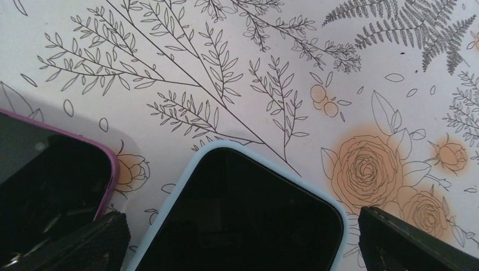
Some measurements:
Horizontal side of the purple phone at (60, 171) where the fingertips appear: right
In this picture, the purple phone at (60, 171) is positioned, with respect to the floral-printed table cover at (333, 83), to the left.
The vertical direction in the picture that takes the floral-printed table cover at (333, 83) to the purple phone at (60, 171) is down.
